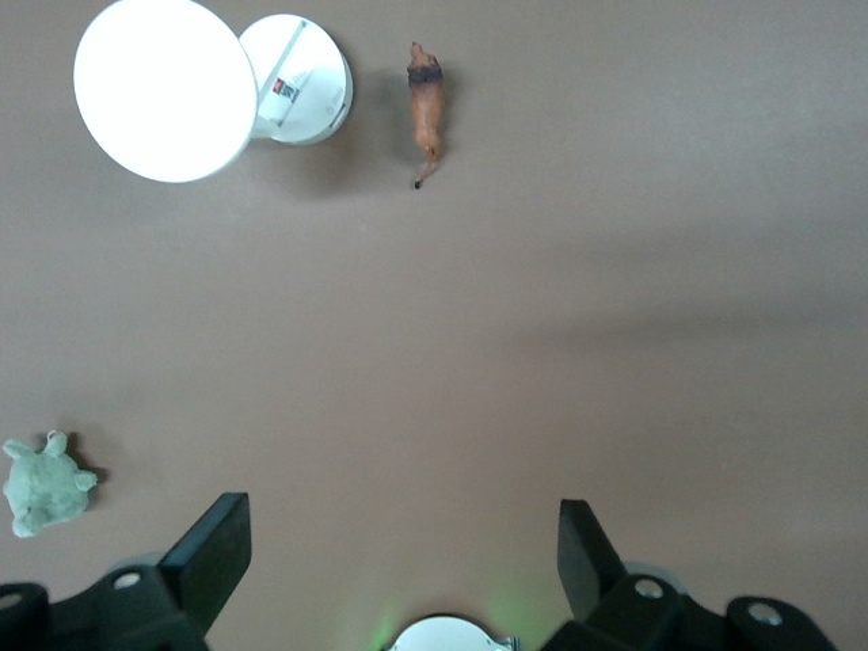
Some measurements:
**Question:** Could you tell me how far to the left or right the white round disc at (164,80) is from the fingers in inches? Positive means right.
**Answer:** -6.6

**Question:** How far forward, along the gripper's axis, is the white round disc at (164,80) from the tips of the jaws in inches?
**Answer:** 7.5

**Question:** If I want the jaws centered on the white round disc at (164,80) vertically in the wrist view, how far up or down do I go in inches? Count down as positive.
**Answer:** -8.2

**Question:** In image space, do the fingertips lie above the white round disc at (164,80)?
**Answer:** no

